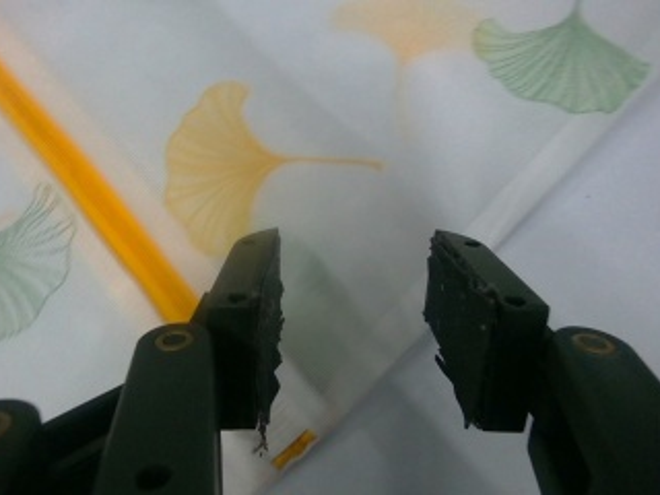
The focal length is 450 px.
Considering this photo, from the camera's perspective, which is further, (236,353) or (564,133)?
(564,133)

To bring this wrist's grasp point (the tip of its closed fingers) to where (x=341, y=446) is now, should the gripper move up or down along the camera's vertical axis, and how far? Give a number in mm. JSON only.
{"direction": "down", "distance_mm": 49}

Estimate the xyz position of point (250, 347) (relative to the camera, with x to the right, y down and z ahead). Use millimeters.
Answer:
(-13, 16, 73)

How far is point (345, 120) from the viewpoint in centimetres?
15.0

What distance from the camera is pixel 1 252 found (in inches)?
5.11

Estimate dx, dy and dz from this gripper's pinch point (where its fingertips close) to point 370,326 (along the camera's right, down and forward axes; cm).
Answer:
(0.8, 1.7, 2.2)

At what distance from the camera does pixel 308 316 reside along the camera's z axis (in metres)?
0.134

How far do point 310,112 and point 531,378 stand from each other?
10.8 cm

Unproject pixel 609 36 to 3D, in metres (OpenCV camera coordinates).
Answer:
(0.101, -0.077, 0.166)

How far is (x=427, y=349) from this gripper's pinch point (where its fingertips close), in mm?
41

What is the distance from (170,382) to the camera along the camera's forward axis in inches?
2.41

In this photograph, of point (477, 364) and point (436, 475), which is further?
point (436, 475)

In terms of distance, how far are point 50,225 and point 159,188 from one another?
3.5 centimetres

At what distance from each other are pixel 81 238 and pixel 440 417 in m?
0.119

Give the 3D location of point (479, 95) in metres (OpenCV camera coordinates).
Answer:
(0.051, -0.052, 0.157)

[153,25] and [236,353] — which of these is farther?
[153,25]

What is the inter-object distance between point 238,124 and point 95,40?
59mm

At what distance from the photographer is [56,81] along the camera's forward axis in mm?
145

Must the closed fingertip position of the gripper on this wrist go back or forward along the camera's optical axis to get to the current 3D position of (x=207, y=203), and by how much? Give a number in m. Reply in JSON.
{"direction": "forward", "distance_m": 0.027}

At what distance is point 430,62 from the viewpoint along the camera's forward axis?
0.158 metres

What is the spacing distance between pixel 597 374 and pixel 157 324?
10.9 centimetres

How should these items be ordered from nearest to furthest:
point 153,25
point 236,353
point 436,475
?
point 236,353
point 436,475
point 153,25

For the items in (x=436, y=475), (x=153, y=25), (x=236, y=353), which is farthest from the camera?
(x=153, y=25)

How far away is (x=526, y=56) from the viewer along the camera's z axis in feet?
0.529

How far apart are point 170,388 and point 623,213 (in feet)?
0.501

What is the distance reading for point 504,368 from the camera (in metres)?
0.074

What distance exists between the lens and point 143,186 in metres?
0.139
